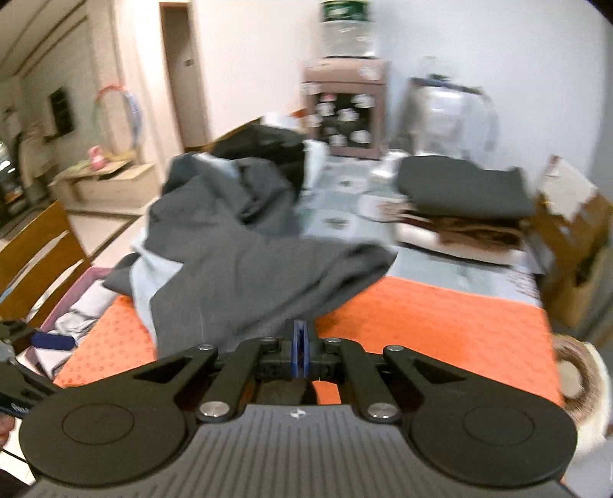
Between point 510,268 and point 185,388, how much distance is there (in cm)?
62.9

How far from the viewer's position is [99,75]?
81.59 inches

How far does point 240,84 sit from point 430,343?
126.8cm

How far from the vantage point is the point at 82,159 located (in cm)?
294.6

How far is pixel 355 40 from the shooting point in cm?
74.5

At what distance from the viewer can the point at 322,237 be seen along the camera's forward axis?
1.981 feet

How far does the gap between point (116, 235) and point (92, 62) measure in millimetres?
2077

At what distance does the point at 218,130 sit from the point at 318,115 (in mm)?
641

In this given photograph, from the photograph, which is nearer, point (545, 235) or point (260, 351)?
point (260, 351)

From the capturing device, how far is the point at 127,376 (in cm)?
6.2

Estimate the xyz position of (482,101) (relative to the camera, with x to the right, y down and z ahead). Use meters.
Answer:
(0.577, -0.498, 0.662)

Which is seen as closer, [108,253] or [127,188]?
[108,253]

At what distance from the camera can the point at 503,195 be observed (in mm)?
427

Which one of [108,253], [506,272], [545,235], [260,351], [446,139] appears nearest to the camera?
[260,351]

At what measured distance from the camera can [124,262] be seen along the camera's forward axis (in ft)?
1.642

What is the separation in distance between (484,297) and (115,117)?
3.481 m

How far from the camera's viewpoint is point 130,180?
8.082ft

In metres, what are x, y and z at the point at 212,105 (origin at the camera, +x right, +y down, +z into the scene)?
(-0.429, -0.762, 1.229)

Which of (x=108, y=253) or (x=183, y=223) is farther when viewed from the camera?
(x=108, y=253)

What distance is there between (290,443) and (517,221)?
0.562m

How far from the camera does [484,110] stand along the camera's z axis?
67.0cm

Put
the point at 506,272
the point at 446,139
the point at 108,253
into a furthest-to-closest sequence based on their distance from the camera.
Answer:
the point at 108,253
the point at 446,139
the point at 506,272

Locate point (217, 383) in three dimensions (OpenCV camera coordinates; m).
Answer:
(-0.021, 0.032, 0.067)
